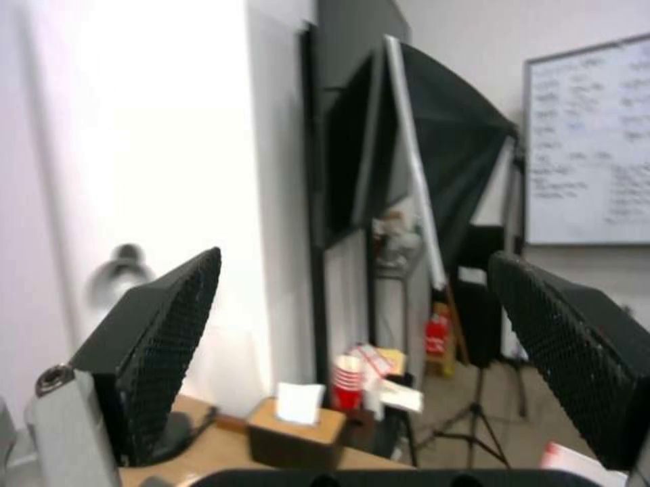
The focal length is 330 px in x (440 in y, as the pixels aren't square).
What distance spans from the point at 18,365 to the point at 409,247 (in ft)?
5.981

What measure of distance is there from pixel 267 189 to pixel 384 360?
0.760 m

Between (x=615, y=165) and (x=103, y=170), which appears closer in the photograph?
(x=103, y=170)

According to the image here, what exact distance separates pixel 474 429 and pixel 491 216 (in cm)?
125.0

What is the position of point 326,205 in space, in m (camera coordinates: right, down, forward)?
(0.003, -0.074, 0.837)

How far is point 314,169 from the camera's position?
0.842m

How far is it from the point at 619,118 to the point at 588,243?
54.0 cm

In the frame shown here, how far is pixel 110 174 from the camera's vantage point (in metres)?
1.035

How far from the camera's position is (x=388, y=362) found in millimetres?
1308

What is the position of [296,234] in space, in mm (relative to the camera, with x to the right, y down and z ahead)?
(-86, -24, 988)

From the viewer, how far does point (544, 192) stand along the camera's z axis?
6.509 ft

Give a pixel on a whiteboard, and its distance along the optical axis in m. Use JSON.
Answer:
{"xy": [589, 170], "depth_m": 1.857}

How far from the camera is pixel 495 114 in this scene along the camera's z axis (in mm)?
1123

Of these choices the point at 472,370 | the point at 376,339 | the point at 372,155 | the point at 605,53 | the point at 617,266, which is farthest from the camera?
the point at 472,370

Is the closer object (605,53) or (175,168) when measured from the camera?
(175,168)

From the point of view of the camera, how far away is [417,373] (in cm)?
217.0

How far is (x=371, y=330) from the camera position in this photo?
4.771 ft

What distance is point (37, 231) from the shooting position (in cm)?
112.2
